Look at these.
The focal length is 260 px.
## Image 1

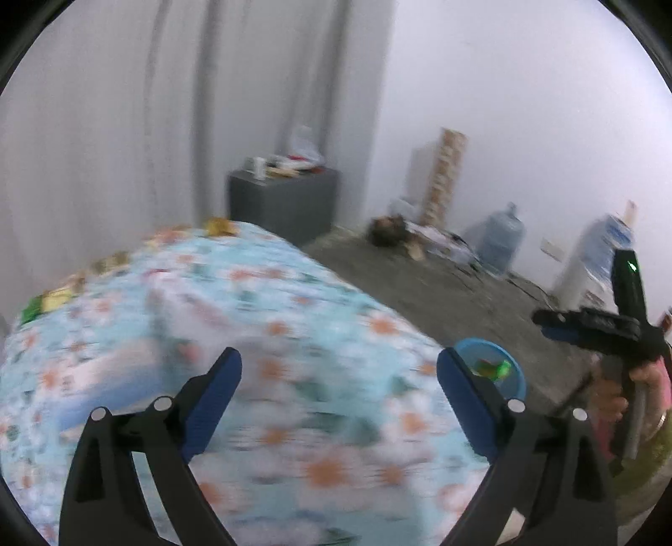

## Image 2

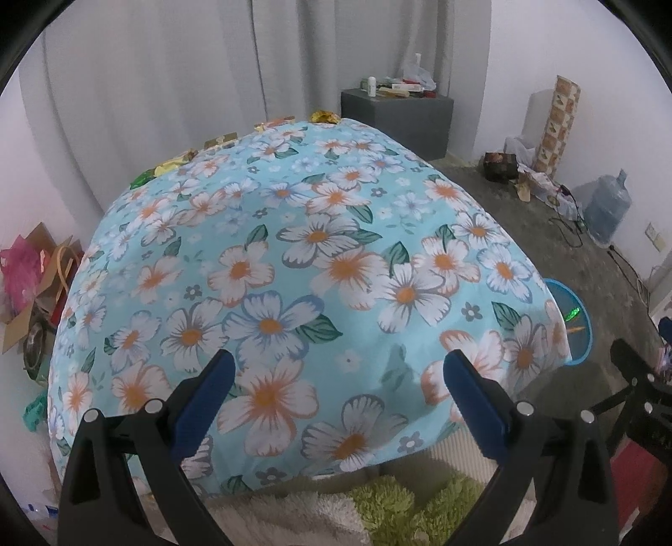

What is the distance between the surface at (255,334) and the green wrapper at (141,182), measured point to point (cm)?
Straight line: 49 centimetres.

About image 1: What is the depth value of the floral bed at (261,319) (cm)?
Somewhere near 28 centimetres.

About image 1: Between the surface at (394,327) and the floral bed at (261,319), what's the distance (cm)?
I get 15 centimetres.

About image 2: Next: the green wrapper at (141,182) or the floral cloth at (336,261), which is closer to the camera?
The floral cloth, I think.

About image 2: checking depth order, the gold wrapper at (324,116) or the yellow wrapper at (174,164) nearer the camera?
Looks like the yellow wrapper.

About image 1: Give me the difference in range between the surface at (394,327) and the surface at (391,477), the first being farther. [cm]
The surface at (394,327) is farther by 14 centimetres.

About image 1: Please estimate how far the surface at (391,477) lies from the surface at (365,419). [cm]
Approximately 6 centimetres.

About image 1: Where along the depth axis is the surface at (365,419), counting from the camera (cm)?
20 centimetres.

